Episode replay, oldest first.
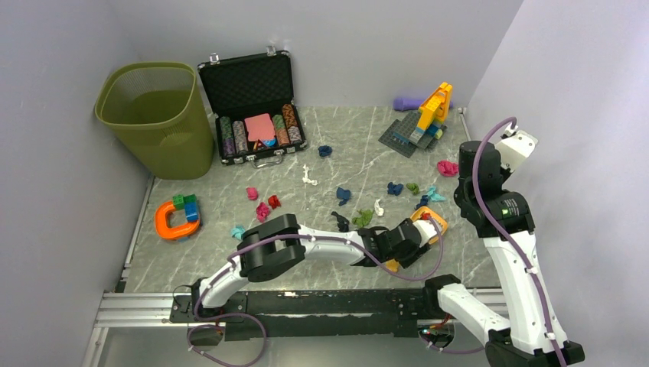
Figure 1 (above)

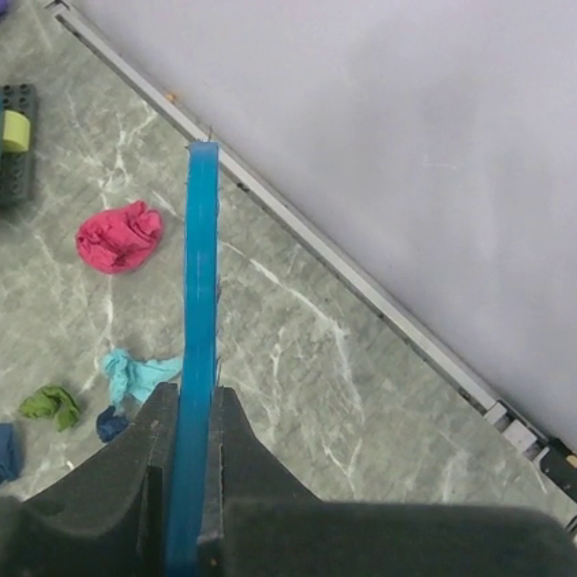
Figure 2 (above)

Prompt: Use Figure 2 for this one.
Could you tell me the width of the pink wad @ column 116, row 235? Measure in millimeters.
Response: Approx. 53 mm

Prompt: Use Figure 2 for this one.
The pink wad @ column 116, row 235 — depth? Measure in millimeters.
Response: Approx. 488 mm

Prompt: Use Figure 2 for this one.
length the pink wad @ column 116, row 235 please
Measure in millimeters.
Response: Approx. 75 mm

